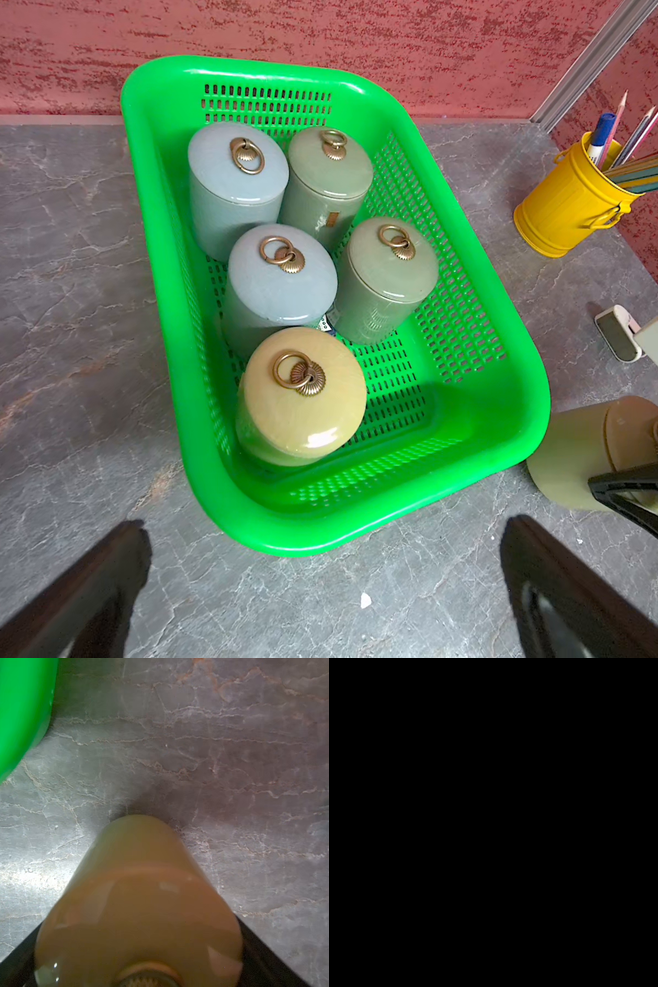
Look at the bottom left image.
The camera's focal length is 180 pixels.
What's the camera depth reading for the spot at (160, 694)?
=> It's roughly 0.15 metres from the lens.
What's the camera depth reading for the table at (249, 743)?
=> It's roughly 0.18 metres from the lens.
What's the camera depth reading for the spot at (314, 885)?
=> It's roughly 0.22 metres from the lens.
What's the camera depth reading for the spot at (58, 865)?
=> It's roughly 0.16 metres from the lens.
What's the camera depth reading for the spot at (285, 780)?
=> It's roughly 0.19 metres from the lens.
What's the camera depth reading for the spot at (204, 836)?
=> It's roughly 0.18 metres from the lens.
